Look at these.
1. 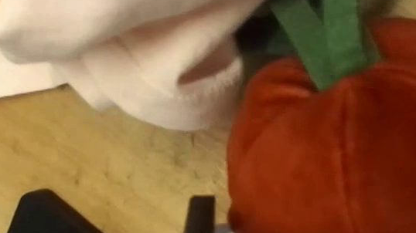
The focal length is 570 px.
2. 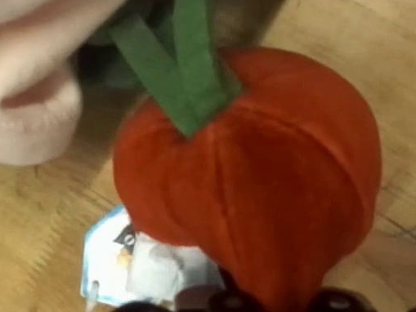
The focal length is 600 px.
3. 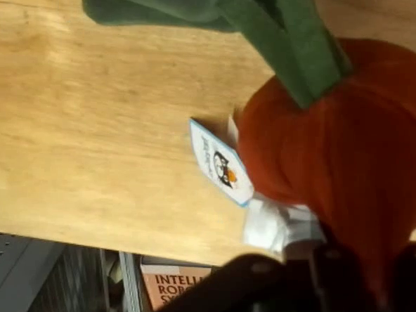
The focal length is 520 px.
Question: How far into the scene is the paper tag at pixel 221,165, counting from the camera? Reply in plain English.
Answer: Close to 25.3 cm.

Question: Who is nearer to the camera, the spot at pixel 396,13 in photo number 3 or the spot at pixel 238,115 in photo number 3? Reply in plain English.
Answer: Going with the spot at pixel 396,13 in photo number 3.

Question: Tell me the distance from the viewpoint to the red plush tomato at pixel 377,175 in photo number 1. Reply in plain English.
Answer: Looks like 11.7 cm.

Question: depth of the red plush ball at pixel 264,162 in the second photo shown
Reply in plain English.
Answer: 13.9 cm, roughly.

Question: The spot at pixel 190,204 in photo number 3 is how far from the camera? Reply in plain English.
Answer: Estimated at 28.1 cm.

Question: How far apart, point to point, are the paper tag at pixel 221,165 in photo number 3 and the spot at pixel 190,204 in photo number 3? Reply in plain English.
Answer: Just about 3.9 cm.

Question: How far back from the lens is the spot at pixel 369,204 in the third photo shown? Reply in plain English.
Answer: The camera is 13.7 cm from the spot at pixel 369,204 in the third photo shown.

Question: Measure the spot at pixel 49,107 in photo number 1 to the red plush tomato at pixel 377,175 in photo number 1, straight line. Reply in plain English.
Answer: Roughly 18.5 cm.

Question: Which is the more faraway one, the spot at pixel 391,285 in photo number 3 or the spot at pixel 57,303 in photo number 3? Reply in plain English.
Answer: It's the spot at pixel 57,303 in photo number 3.

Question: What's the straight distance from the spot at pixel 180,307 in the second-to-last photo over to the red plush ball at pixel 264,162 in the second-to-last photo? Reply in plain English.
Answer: roughly 3.8 cm

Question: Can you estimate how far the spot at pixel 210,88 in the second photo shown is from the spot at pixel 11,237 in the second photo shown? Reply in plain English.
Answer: Somewhere around 11.7 cm.

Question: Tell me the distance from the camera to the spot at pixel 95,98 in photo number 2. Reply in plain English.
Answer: The spot at pixel 95,98 in photo number 2 sits about 21.6 cm away.

